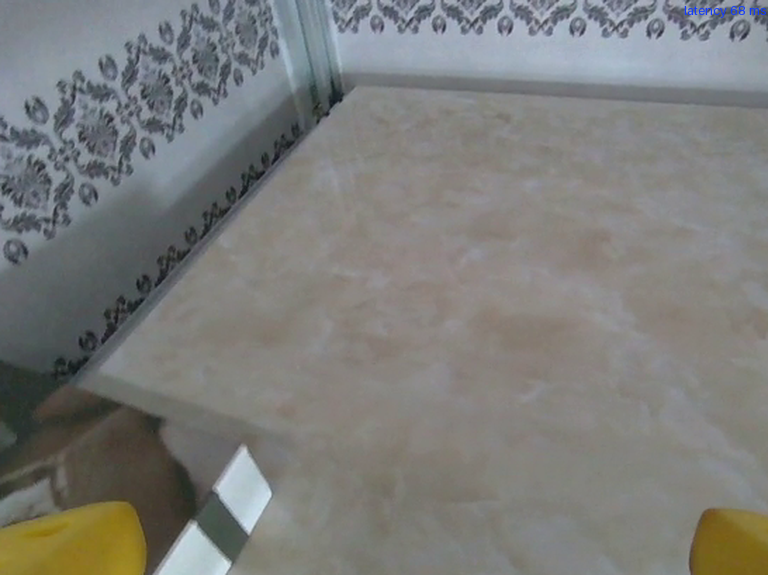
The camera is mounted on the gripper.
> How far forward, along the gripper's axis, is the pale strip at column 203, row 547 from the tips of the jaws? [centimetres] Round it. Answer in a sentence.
Ignoring sideways offset, the pale strip at column 203, row 547 is ahead of the fingertips along the gripper's pointing direction by 7 cm.
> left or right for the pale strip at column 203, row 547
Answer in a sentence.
To bring the tool in line with the pale strip at column 203, row 547, nudge it left.
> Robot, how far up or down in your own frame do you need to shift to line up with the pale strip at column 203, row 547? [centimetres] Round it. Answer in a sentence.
The gripper's vertical error to the pale strip at column 203, row 547, expressed in its own frame, is 8 cm down.
